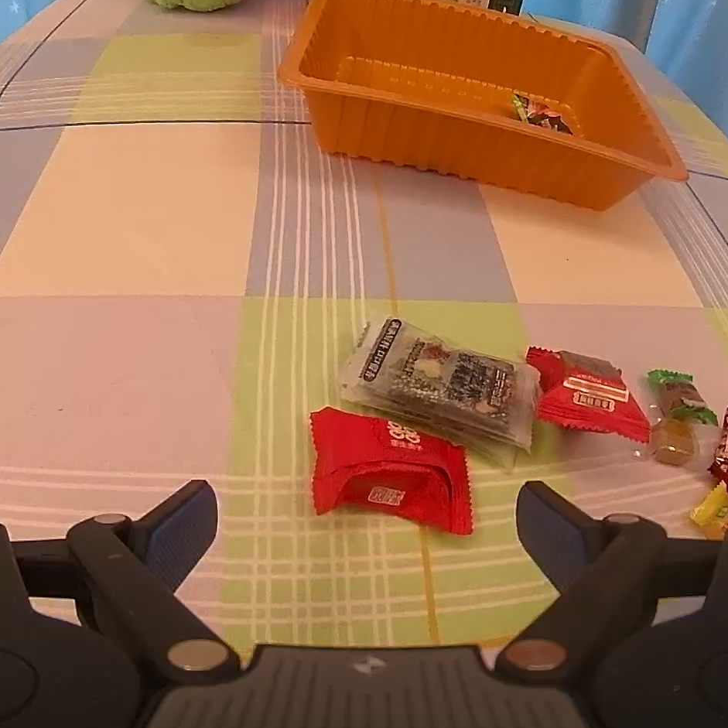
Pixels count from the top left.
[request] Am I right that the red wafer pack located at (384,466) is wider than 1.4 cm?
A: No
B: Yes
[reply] B: Yes
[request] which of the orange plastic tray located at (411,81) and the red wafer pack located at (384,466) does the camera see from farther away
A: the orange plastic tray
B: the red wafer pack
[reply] A: the orange plastic tray
